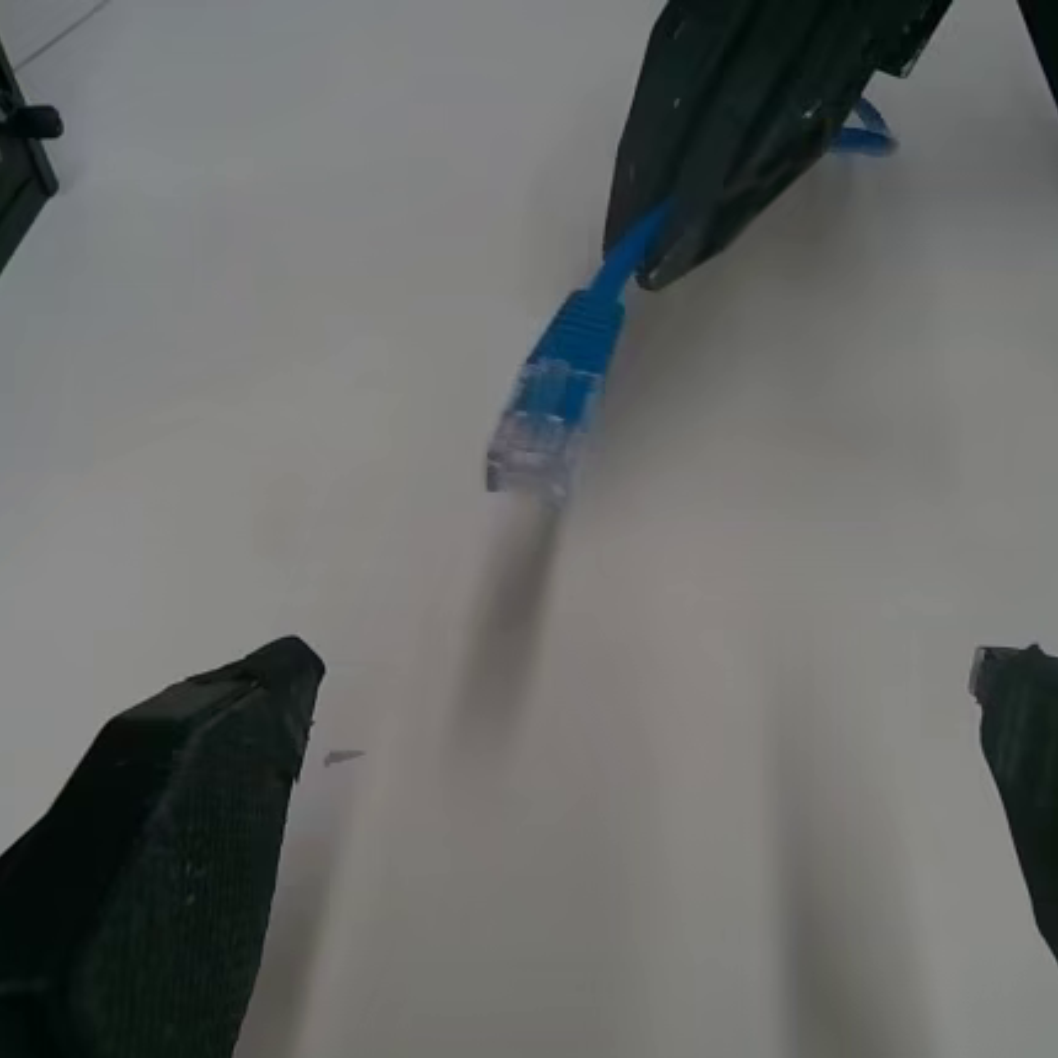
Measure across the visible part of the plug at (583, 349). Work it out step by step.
Physical span ≈ 1.1 cm
Edge pixels: (542, 335), (609, 359)
Apparent span = √((609 − 542)² + (359 − 335)²) = 71 px
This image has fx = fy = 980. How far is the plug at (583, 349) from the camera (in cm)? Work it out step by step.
Depth = focal length × physical span / apparent span = 980 × 1.1 / 71 = 15.2 cm
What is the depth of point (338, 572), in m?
0.195
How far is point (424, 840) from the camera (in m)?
0.156
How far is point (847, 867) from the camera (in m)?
0.151
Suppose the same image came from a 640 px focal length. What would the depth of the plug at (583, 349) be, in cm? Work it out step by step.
Depth = focal length × physical span / apparent span = 640 × 1.1 / 71 = 9.9 cm
